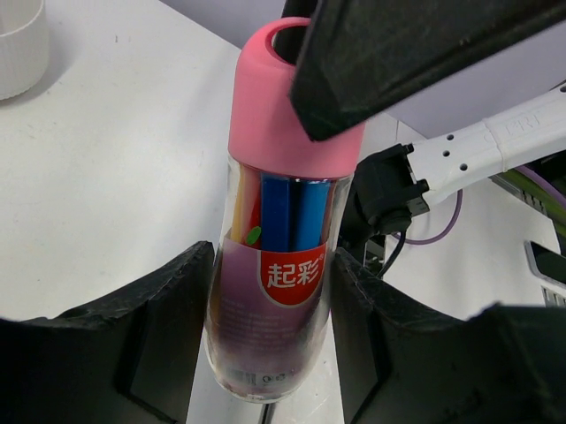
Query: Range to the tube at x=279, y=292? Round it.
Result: 11 centimetres
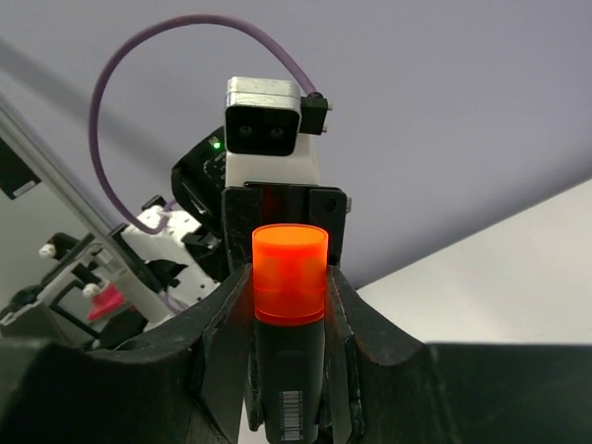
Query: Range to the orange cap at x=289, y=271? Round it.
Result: 13 centimetres
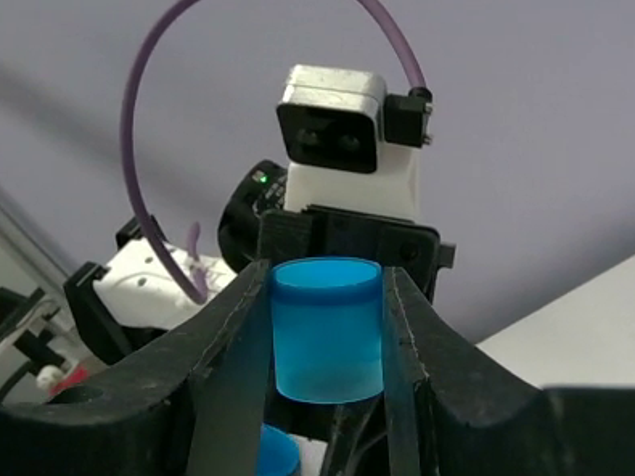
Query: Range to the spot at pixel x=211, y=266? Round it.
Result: 48 centimetres
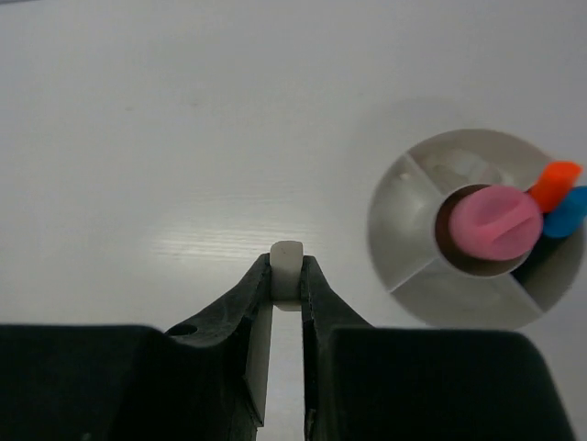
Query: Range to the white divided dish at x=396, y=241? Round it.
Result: 27 centimetres
